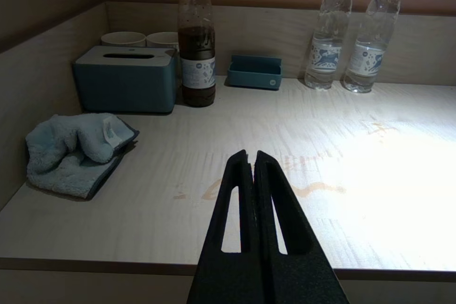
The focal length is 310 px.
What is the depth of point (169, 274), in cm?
31.4
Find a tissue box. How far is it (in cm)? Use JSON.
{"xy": [125, 77], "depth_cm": 50.0}
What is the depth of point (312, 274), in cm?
7.6
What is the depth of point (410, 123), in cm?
56.3
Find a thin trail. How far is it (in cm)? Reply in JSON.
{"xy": [311, 188], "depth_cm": 40.5}
